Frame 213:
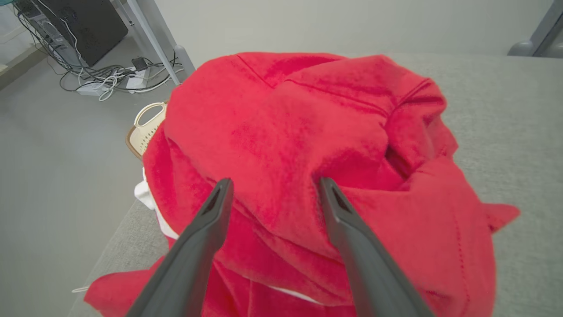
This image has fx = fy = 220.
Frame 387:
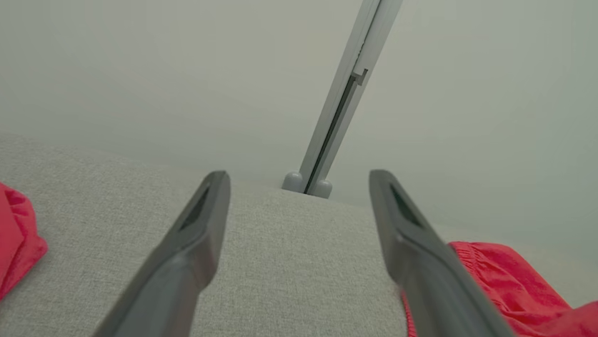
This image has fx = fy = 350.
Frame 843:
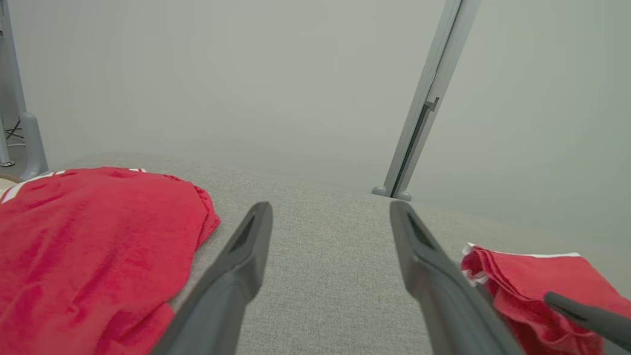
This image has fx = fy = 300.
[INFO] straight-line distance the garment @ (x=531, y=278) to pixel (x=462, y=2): 23.7 inches.
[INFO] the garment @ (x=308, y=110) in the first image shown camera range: 4.7 inches.
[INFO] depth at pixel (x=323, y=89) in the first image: 5.2 inches.
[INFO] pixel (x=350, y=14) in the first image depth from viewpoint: 19.9 inches.
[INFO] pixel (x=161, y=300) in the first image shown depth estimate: 2.1 inches.
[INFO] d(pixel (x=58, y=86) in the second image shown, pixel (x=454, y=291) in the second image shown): 29.5 inches.
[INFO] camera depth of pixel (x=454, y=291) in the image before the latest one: 2.6 inches.
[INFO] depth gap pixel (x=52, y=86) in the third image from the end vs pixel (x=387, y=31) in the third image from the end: 31.2 inches.
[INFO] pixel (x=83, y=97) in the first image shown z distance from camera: 44.4 inches.
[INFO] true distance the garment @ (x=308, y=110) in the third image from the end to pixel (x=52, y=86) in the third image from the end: 77.5 inches.
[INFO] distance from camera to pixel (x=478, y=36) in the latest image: 25.0 inches.
